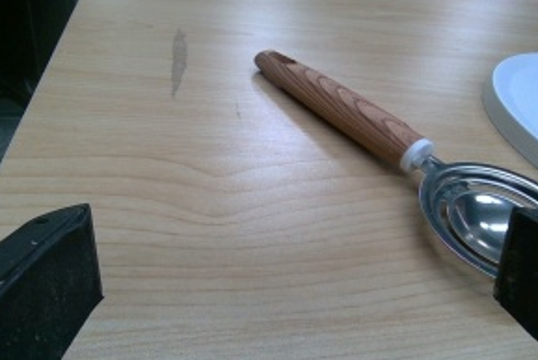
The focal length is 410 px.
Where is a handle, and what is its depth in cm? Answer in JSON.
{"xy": [375, 127], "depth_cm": 19.4}
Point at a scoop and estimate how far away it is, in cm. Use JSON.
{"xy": [473, 193], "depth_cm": 17.7}
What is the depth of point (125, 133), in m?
0.194
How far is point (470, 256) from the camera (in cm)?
15.0
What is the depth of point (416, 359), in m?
0.131
